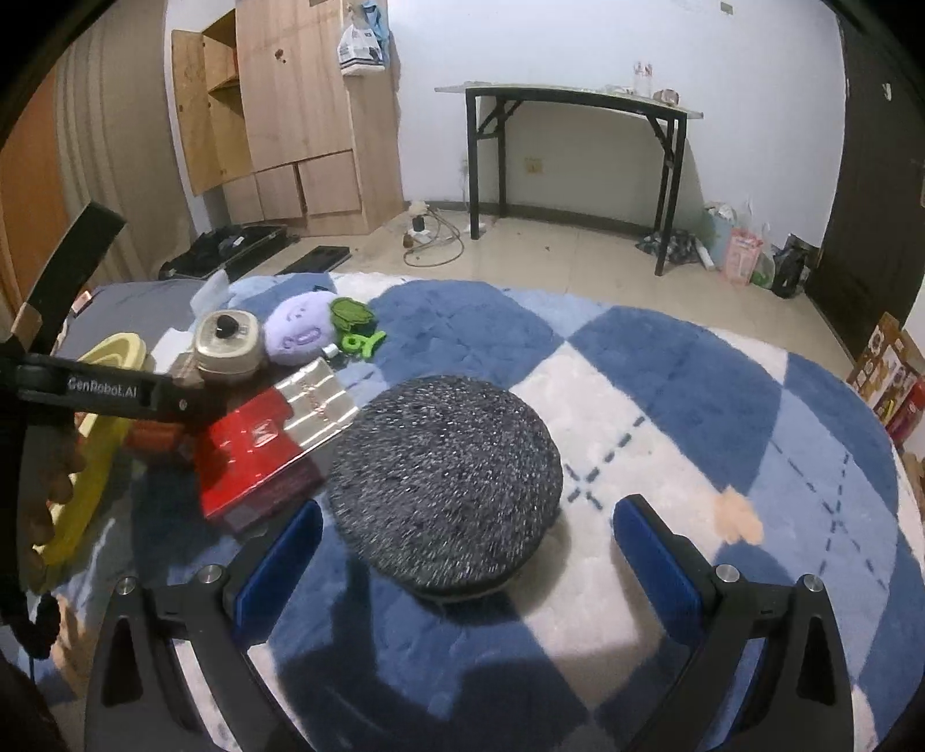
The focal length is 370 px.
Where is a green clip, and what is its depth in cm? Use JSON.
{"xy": [361, 346], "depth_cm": 19.9}
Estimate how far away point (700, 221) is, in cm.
140.7
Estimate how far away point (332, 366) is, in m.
0.196
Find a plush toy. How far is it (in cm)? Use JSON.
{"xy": [300, 330], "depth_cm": 18.8}
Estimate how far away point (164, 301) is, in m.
0.392
